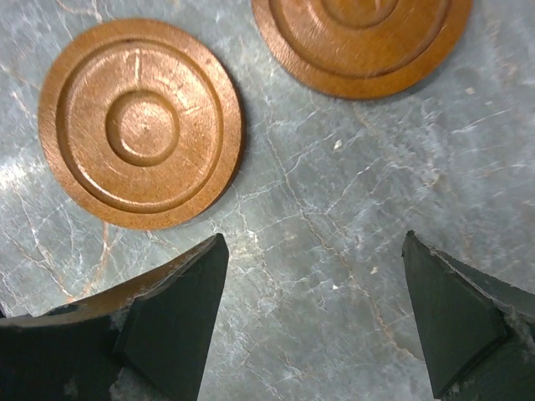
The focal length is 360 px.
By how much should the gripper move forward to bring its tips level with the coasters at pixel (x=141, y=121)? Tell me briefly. 73 mm in the pointing direction.
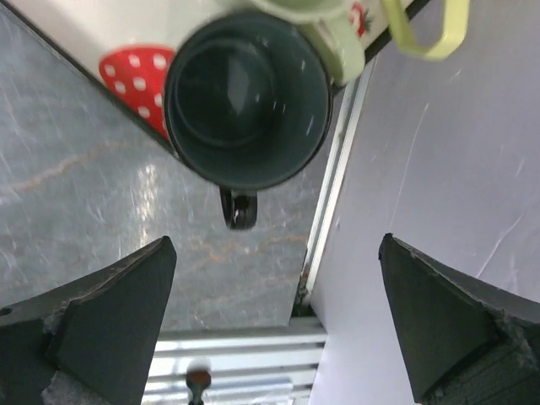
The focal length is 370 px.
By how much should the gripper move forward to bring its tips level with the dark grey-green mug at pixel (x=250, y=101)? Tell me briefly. 127 mm in the pointing direction.
